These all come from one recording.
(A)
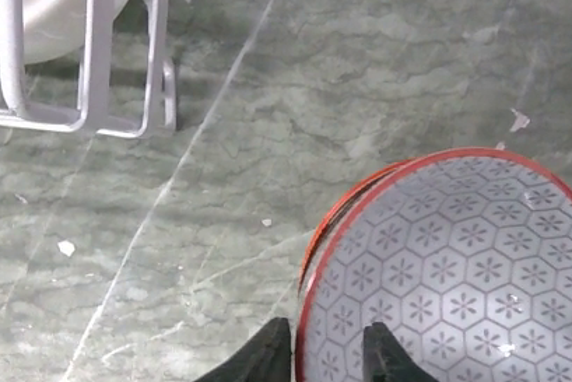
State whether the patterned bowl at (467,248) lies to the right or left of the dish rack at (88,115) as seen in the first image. right
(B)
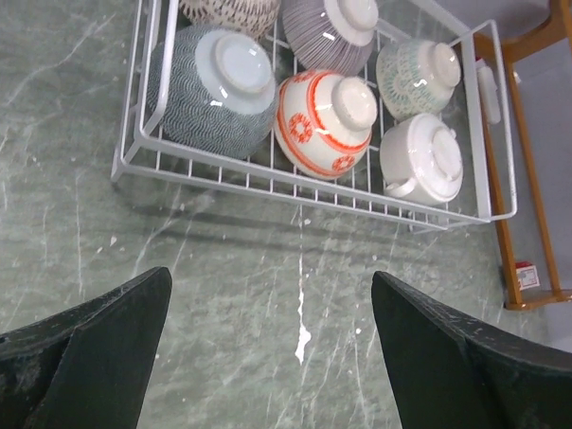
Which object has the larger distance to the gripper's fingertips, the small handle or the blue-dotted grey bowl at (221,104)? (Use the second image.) the small handle
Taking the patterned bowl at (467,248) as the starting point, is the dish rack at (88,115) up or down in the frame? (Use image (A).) up
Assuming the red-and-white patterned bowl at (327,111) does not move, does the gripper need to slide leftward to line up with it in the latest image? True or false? false
